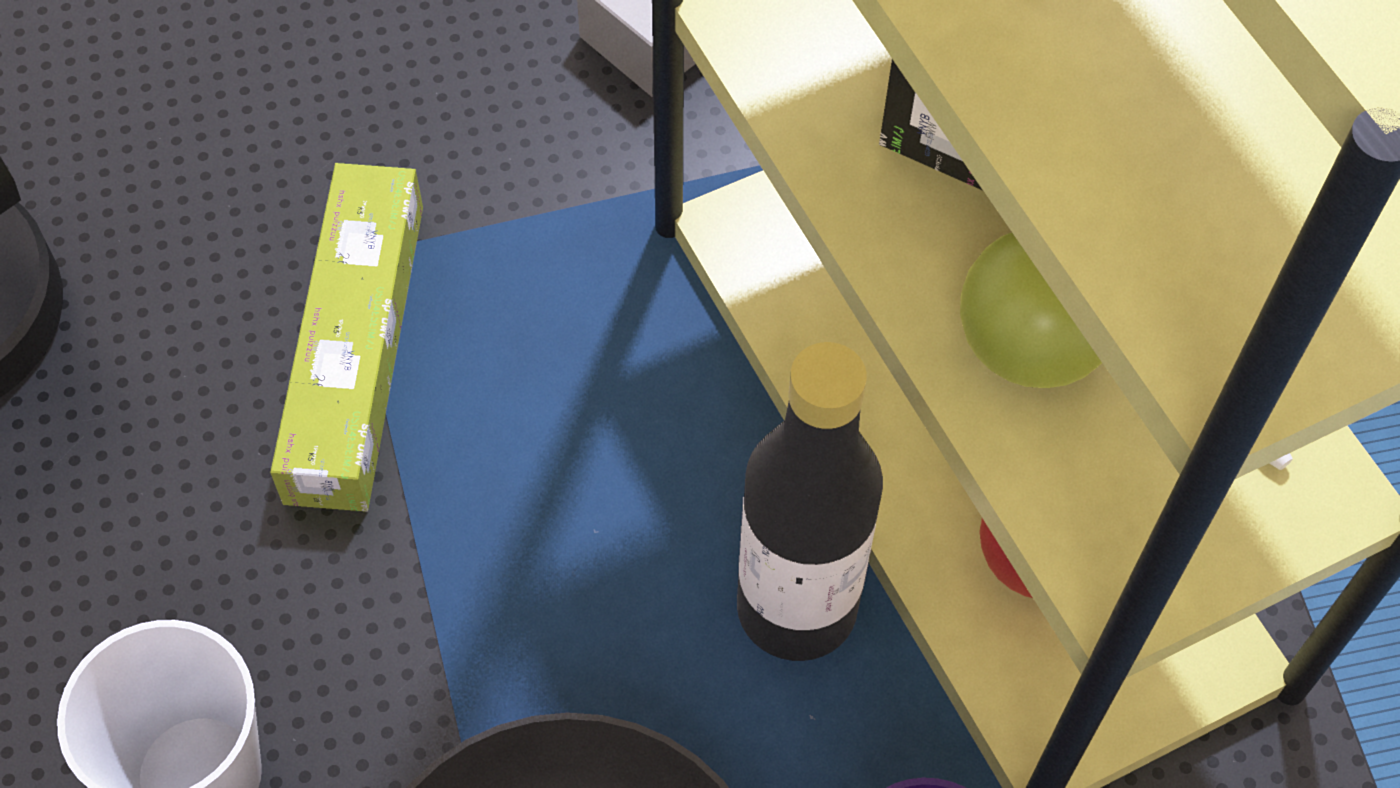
### Checking: how far is the bottle at (809,512) from my camera right now in millimetres? Tell me briefly.
Close to 843 mm.

### Between point (1336,301) and the box at (348,339), which is at greater depth? Tell me briefly.
Farther: the box at (348,339)

### Compare the depth of point (723,57) and point (1205,494). Which is farther? Tell me briefly.
Farther: point (723,57)

